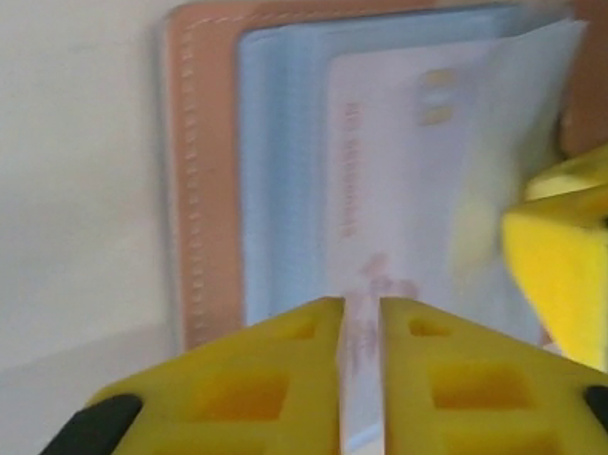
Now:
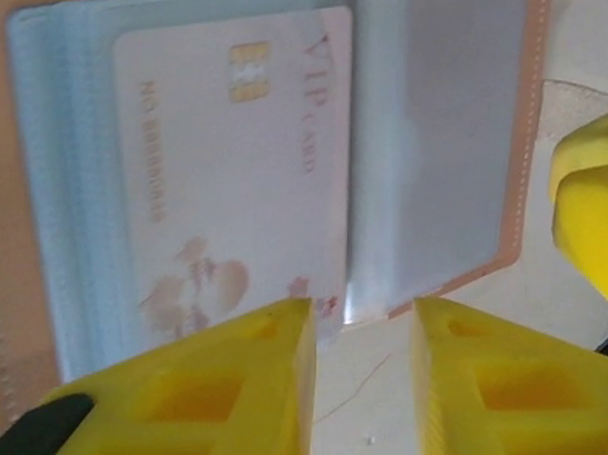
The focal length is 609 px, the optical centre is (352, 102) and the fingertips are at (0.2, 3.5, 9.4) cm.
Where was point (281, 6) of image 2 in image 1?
[468, 35]
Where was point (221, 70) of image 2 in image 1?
[414, 94]
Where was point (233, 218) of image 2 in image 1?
[412, 238]
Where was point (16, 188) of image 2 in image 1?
[231, 193]
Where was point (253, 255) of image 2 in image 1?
[425, 277]
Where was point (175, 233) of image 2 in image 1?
[361, 248]
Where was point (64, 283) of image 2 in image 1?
[260, 283]
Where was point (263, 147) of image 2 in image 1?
[444, 171]
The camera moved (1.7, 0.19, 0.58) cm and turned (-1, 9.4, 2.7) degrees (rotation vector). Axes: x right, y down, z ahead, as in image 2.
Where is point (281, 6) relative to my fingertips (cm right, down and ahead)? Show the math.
In image 1: (468, 35)
Lens distortion: small
Corrected for the turn = (468, 35) rotated by (1, -9.4, -2.7) degrees = (363, 22)
Parallax in x = 363 - 281 = 82 px
Pixels from centre = 363 - 352 = 11 px
Depth = (focal length * move right - pixels from centre * move ahead) / parallax = (609 * 1.7 - 11 * 0.58) / 82 = (1035.3 - 6.38) / 82 = 1028.92 / 82 = 12.5 cm
Right of the camera = (x - centre x) * depth / focal length = (281 - 352) * 12.5 / 609 = -1.5 cm
Down from the camera = (y - centre y) * depth / focal length = (6 - 102) * 12.5 / 609 = -2.0 cm
Offset = (right, down, depth) - fingertips = (-1.5, -2.0, 12.5) - (0.2, 3.5, 9.4) = (-1.7, -5.5, 3.1) cm
Would closing now pinch that exact spot? no
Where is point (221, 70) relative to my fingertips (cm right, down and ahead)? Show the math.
In image 1: (414, 94)
Lens distortion: small
Corrected for the turn = (414, 94) rotated by (1, -9.4, -2.7) degrees = (313, 83)
Parallax in x = 313 - 221 = 92 px
Pixels from centre = 313 - 352 = -39 px
Depth = (focal length * move right - pixels from centre * move ahead) / parallax = (609 * 1.7 - (-39) * 0.58) / 92 = (1035.3 - (-22.62)) / 92 = 1057.92 / 92 = 11.5 cm
Right of the camera = (x - centre x) * depth / focal length = (221 - 352) * 11.5 / 609 = -2.5 cm
Down from the camera = (y - centre y) * depth / focal length = (70 - 102) * 11.5 / 609 = -0.6 cm
Offset = (right, down, depth) - fingertips = (-2.5, -0.6, 11.5) - (0.2, 3.5, 9.4) = (-2.7, -4.1, 2.1) cm
Would closing now pinch that exact spot? no
